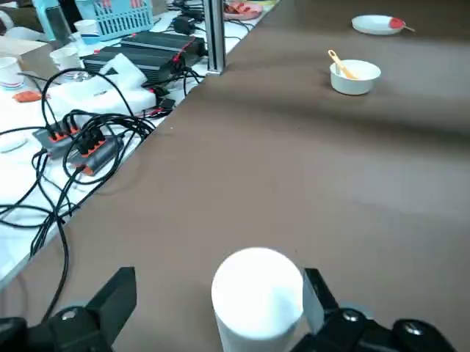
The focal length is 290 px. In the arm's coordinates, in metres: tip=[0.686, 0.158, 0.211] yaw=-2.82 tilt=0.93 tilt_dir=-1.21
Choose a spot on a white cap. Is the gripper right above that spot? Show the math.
White cap: pixel (257, 293)
Going straight down, the gripper lands at: (225, 294)
Error right in the image ≈ 0.020 m
Error up in the image ≈ 0.001 m
Image right, in the arm's axes = (cos(yaw), sin(yaw)) = (cos(-2.82), sin(-2.82)) = (-0.949, -0.316)
Image up, in the arm's axes = (-sin(yaw), cos(yaw)) = (0.316, -0.949)
Move = error right · image right + error up · image up = 0.020 · (-0.949, -0.316) + 0.001 · (0.316, -0.949) = (-0.019, -0.007) m
Goal = tip + move = (0.686, 0.158) + (-0.019, -0.007) = (0.667, 0.151) m
Distance to move = √((-0.019)² + (-0.007)²) = 0.02025 m
Lined up (within 0.02 m)? 0.02025 ≥ 0.02, so no
